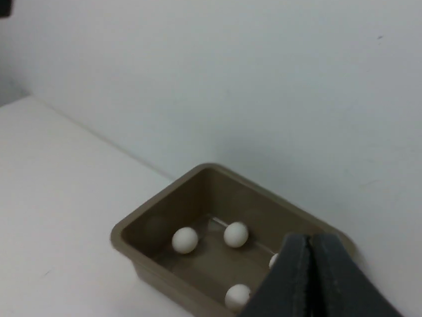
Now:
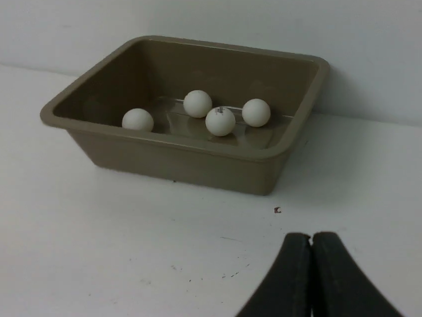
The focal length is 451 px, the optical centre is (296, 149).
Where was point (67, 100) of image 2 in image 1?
[134, 222]
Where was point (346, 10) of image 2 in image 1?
[383, 214]
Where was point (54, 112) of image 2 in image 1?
[122, 234]
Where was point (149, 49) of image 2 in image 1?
[212, 175]
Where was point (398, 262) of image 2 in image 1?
out of view
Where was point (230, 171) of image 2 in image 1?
out of view
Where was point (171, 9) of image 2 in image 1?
[240, 154]
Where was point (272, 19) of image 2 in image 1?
[320, 194]
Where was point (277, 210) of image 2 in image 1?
out of view
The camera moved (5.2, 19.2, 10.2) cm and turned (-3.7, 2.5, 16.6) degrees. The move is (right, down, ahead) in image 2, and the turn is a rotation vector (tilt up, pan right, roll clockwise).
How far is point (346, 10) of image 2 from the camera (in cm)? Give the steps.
Same point in image 1: (383, 214)
Lens distortion: small
With the camera's turn undone = (383, 214) rotated by (3.7, -2.5, -16.6) degrees = (373, 160)
Parallax in y = 160 - 10 = 150 px
Pixels from centre = 160 - 149 = 11 px
Depth = (focal length * move down - pixels from centre * move ahead) / parallax = (451 * 19.2 - 11 * 10.2) / 150 = (8659.2 - 112.2) / 150 = 8547 / 150 = 57.0 cm
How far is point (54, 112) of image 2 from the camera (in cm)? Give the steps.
Same point in image 1: (122, 234)
Lens distortion: small
With the camera's turn undone = (122, 234) rotated by (3.7, -2.5, -16.6) degrees = (130, 255)
Parallax in y = 255 - 112 = 143 px
Pixels from centre = 255 - 149 = 106 px
Depth = (focal length * move down - pixels from centre * move ahead) / parallax = (451 * 19.2 - 106 * 10.2) / 143 = (8659.2 - 1081.2) / 143 = 7578 / 143 = 53.0 cm
